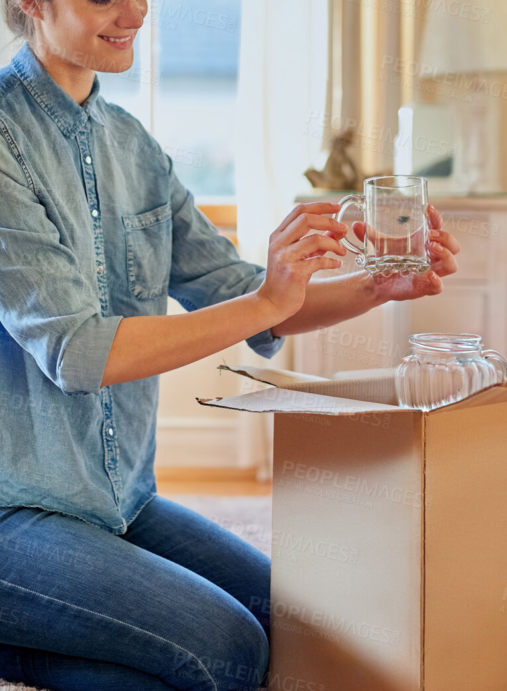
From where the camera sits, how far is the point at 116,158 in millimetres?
1432

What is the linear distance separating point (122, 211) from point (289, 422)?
0.42m

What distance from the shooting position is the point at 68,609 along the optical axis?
3.85ft

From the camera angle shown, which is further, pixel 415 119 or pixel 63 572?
pixel 415 119

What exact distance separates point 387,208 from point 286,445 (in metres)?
0.30

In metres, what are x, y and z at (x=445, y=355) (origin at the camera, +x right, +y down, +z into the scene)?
(0.21, 0.01, 1.13)

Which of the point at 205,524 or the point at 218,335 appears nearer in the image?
the point at 218,335

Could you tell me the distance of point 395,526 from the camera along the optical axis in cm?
109

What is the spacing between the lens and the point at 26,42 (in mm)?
1370

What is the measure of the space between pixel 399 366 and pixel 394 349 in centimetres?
140

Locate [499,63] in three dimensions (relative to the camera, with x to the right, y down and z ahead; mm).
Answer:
(656, -751, 2706)

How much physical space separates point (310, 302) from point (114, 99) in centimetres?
168

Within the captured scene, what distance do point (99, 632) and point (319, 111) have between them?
189 cm

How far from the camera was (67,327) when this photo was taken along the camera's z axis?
1136 millimetres

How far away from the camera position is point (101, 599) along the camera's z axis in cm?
118

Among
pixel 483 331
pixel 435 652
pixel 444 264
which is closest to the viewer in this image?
pixel 435 652

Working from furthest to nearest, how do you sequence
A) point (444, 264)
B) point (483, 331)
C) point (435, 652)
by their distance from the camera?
point (483, 331) > point (444, 264) > point (435, 652)

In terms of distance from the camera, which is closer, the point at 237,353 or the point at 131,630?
the point at 131,630

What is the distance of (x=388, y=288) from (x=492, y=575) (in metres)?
0.39

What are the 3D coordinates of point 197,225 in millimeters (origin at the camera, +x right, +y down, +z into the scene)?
(-85, -183, 1539)

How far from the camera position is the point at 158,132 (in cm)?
295

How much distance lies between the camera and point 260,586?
1.42 m

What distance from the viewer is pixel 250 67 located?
277 cm
